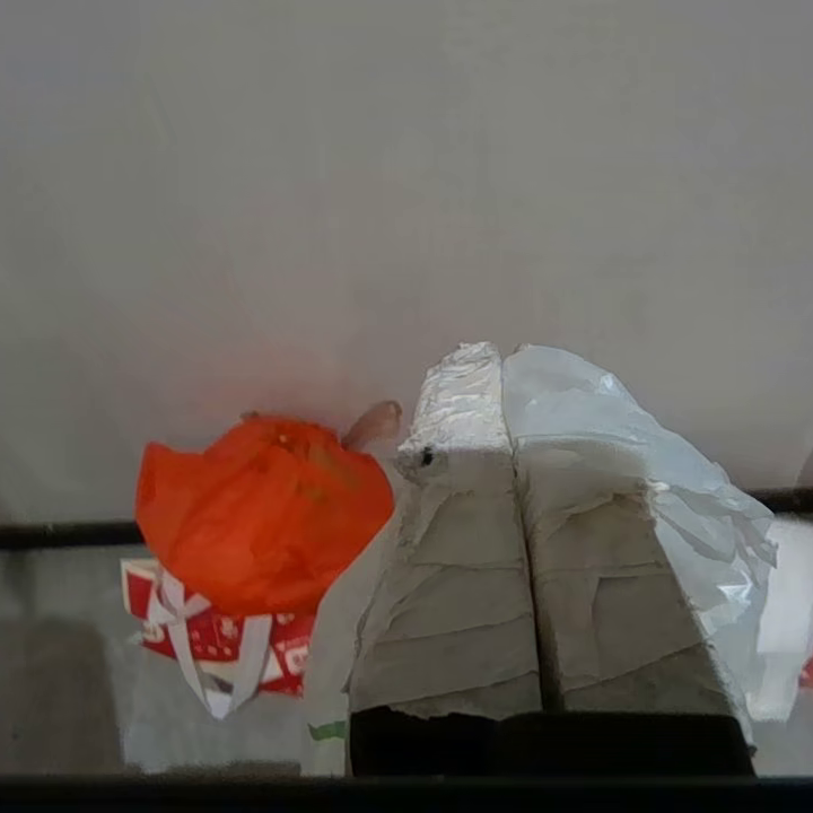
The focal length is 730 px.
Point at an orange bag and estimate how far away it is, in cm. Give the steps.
Position in the image: (265, 506)
Endpoints: (185, 585), (313, 425)
Apparent span = √((313 - 185)² + (585 - 425)²) = 205 px
Real span ≈ 19.2 cm
Distance from the camera = focal length × real span / apparent span = 730 × 19.2 / 205 = 68.4 cm
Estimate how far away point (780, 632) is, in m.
0.736
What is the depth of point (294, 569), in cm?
64.9
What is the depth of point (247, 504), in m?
0.658
